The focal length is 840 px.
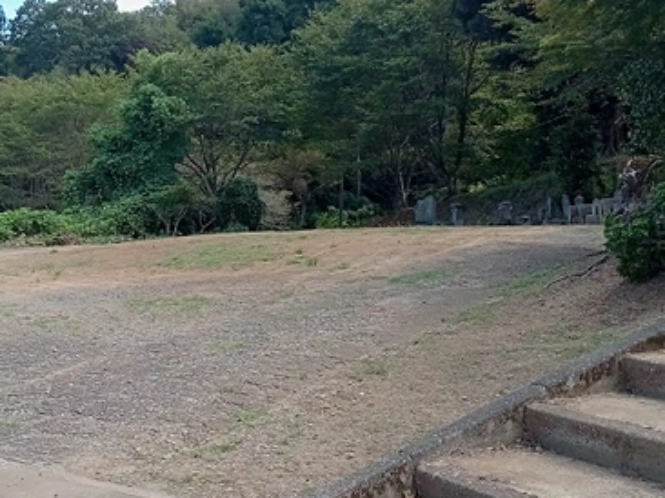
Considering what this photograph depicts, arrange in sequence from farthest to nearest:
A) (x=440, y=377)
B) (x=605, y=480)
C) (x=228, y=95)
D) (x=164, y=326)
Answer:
1. (x=228, y=95)
2. (x=164, y=326)
3. (x=440, y=377)
4. (x=605, y=480)

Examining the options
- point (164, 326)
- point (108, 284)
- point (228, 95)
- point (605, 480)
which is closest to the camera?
point (605, 480)

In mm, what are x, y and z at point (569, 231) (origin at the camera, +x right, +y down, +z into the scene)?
(2933, -221, 10983)

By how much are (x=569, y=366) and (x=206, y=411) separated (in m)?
1.84

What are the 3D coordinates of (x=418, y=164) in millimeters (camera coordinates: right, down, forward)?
(2318, -2319, 23493)

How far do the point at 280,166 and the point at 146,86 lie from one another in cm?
453

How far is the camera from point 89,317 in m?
7.73

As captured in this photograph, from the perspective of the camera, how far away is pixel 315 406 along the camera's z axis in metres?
4.47

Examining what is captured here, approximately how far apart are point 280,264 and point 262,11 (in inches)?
946

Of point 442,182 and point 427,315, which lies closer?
point 427,315

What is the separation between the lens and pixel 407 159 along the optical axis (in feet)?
76.0

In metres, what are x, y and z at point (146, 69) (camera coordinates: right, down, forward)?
(-4.86, -4.68, 21.57)

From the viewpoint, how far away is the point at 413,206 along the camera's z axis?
2332 centimetres

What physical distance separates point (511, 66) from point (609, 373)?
18.3 metres

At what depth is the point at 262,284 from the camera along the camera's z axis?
908 centimetres

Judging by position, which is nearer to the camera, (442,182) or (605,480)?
(605,480)

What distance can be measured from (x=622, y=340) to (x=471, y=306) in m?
2.35

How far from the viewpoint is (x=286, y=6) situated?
3266 cm

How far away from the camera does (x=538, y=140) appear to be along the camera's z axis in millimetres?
22357

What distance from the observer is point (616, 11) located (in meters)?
7.74

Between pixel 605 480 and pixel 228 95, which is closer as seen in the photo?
pixel 605 480

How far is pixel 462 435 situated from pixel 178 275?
296 inches

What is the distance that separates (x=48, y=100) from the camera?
26047mm
